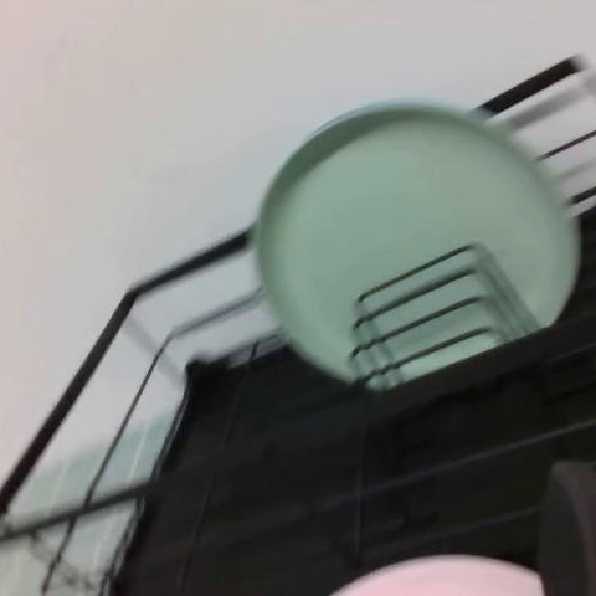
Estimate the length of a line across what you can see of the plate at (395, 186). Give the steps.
Real span ≈ 19.3 cm
Edges: (266, 292), (548, 179)
Span in pixels = √((548 − 266)² + (292 − 179)²) = 304 px
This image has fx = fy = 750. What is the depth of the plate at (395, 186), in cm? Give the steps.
Depth = focal length × real span / span in pixels = 750 × 19.3 / 304 = 47.6 cm
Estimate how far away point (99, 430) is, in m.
0.84
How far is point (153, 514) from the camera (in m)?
0.59
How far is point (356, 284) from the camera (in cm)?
51.2
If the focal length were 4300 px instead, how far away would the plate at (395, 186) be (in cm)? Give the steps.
Depth = focal length × real span / span in pixels = 4300 × 19.3 / 304 = 273.0 cm
